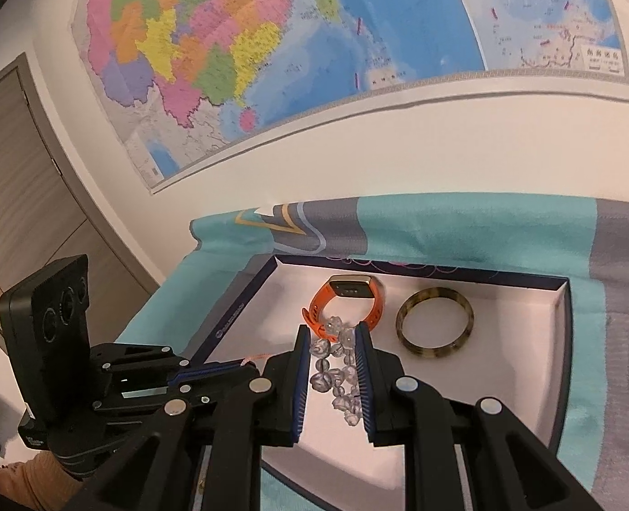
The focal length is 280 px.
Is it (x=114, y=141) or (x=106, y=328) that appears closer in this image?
(x=114, y=141)

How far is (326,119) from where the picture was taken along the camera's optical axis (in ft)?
0.878

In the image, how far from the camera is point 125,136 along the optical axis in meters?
0.535

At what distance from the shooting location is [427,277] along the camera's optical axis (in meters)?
0.214

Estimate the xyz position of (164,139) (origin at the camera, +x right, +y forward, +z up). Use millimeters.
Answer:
(-295, 453, 226)

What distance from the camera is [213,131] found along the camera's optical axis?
367 millimetres

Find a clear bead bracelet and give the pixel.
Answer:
(336, 372)

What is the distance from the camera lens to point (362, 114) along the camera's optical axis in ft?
0.798

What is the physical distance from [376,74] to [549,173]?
0.178 m

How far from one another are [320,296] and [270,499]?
18.6 cm

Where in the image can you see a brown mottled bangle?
(435, 325)

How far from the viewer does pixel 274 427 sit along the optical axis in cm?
6.4

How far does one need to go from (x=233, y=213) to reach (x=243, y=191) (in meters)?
0.056

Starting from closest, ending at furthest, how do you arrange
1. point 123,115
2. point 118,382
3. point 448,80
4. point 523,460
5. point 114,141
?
1. point 523,460
2. point 118,382
3. point 448,80
4. point 123,115
5. point 114,141

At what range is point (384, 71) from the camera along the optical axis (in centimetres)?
20.0

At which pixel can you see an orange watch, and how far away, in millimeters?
(352,298), 258 millimeters

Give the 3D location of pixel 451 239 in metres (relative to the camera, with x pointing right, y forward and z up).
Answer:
(0.136, 0.254, 0.017)

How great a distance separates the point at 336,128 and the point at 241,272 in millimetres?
234

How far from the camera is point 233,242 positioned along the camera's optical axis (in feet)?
1.631

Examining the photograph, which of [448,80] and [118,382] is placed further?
[448,80]
